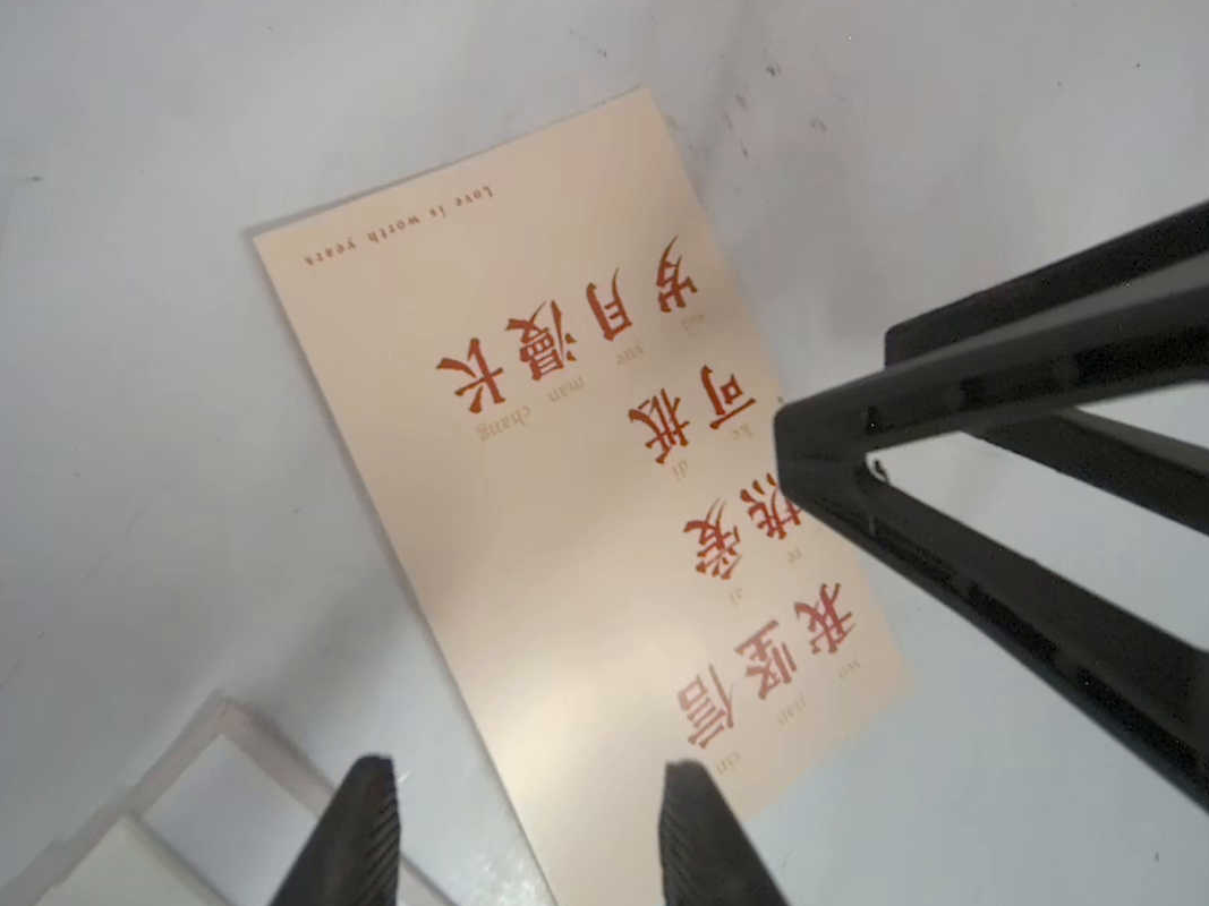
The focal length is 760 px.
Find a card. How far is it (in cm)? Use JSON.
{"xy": [542, 370], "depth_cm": 15.9}
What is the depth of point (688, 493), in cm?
16.7
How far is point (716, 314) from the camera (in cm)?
17.4
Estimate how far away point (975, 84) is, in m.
0.207
